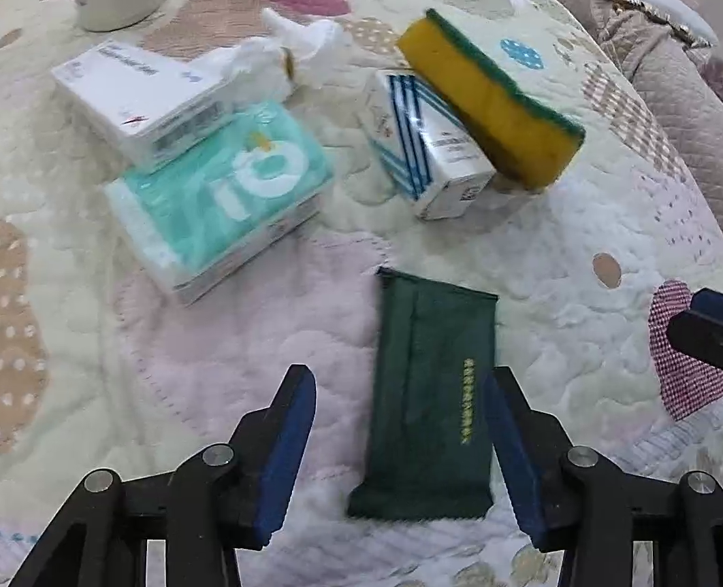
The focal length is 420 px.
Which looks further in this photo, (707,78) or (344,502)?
(707,78)

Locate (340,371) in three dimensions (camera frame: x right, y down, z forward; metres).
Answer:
(-0.008, 0.027, 0.148)

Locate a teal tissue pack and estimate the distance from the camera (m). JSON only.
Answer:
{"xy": [220, 194], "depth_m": 0.134}

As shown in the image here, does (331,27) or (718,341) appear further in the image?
(331,27)

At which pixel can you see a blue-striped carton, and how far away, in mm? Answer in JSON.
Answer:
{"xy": [429, 149], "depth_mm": 165}

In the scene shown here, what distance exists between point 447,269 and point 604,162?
6.74 inches

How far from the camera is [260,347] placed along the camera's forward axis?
14.5 cm

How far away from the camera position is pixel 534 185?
0.677 feet

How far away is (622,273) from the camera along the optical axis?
204mm

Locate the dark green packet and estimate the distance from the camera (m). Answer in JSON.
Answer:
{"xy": [429, 403], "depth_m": 0.143}

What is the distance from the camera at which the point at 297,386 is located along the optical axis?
4.22 inches

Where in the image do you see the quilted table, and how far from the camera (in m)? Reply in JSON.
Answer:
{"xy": [554, 309], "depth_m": 0.181}

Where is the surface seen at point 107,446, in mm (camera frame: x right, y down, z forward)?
(-87, 52, 117)

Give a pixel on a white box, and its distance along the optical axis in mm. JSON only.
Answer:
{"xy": [143, 95], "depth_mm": 127}

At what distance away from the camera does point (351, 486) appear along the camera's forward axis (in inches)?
5.14

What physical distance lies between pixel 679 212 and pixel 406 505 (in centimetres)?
29.5

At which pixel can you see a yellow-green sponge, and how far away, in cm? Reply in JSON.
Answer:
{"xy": [489, 98], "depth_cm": 16.1}

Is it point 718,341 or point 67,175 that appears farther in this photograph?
point 67,175

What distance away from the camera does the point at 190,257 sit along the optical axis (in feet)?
0.42

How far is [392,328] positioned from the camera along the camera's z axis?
0.15m

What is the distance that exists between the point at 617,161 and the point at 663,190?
52 millimetres

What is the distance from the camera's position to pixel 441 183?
0.535ft

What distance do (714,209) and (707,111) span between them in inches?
10.46
